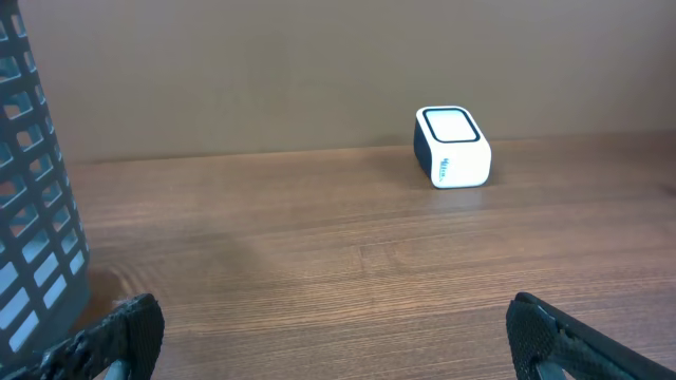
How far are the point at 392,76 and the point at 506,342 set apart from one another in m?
0.443

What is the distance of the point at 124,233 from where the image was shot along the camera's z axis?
0.414m

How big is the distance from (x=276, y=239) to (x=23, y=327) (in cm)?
22.6

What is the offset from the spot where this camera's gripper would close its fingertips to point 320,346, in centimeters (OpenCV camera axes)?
(-1.4, 9.4, 18.5)

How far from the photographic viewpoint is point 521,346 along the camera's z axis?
0.289 ft

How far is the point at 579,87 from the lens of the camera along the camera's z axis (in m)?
0.637

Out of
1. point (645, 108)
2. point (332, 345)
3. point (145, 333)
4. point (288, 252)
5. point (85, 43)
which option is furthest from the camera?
point (645, 108)

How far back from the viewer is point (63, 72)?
51.5cm

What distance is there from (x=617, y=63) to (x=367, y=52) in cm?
46.9

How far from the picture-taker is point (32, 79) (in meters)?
0.240

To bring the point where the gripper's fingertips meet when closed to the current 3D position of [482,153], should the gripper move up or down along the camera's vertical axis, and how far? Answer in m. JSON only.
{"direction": "up", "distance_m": 0.086}

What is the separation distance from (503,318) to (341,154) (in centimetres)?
38.3

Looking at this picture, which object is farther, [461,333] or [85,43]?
[85,43]

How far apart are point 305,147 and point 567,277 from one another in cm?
44.3

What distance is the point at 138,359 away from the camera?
0.084 m

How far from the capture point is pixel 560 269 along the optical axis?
1.167 feet

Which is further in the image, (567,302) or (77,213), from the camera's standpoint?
(567,302)

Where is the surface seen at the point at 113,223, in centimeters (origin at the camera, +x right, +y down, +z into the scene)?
(-28.8, 4.1, 43.4)

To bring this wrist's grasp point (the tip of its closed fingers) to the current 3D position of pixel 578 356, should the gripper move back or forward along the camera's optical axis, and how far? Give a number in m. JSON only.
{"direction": "back", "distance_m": 0.027}

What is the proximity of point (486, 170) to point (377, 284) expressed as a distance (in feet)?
0.869

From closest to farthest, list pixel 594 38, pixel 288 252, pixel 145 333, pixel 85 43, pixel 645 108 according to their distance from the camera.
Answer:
pixel 145 333 → pixel 288 252 → pixel 85 43 → pixel 594 38 → pixel 645 108

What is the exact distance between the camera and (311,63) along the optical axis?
0.556m

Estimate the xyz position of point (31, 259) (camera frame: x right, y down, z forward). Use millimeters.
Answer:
(-215, 48, 237)

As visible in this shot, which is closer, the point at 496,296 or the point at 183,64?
the point at 496,296

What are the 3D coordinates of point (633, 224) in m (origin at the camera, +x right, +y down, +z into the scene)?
(0.370, 0.042, 0.426)

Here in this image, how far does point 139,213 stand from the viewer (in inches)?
17.81

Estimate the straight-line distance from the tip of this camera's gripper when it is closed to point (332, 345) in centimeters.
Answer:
20.8
